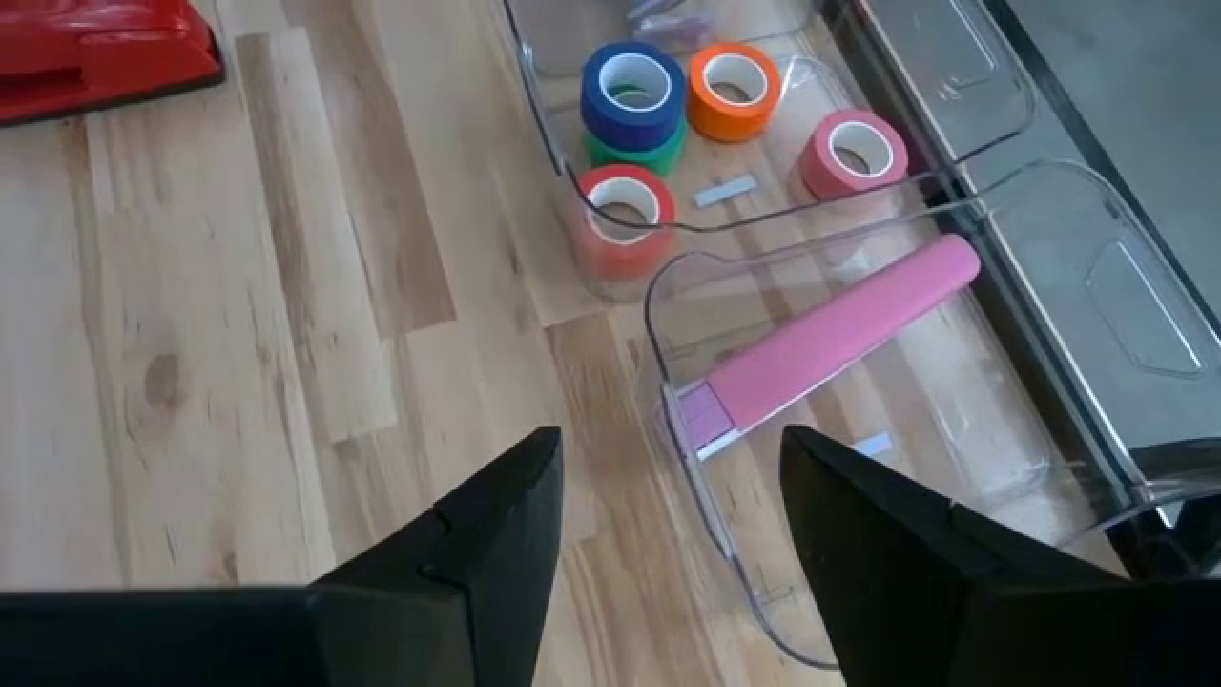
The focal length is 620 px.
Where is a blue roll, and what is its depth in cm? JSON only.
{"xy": [634, 73], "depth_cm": 36.8}
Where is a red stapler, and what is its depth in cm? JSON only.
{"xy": [96, 54], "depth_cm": 34.0}
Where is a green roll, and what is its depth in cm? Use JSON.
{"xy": [659, 159], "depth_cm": 38.1}
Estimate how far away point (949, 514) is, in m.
0.072
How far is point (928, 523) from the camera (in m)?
0.070
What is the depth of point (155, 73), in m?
0.360
